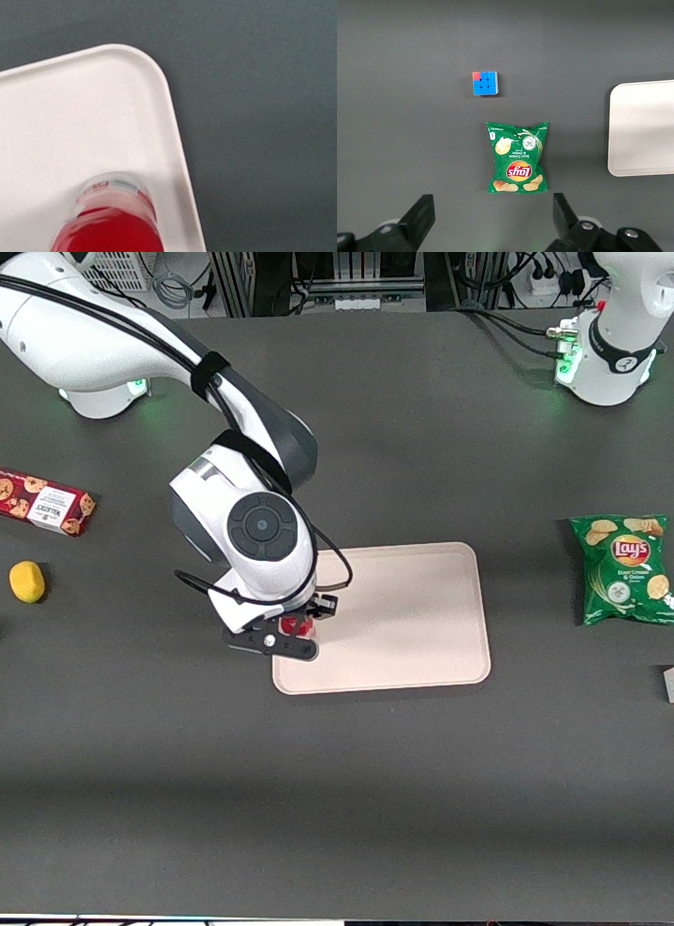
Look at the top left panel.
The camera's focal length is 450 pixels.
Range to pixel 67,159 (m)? 0.294 m
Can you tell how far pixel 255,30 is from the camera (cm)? 30.7 cm
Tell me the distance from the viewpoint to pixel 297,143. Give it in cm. 32.1 cm
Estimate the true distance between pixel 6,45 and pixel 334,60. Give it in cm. 21.5 cm
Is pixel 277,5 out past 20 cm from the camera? yes
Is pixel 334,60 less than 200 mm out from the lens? no
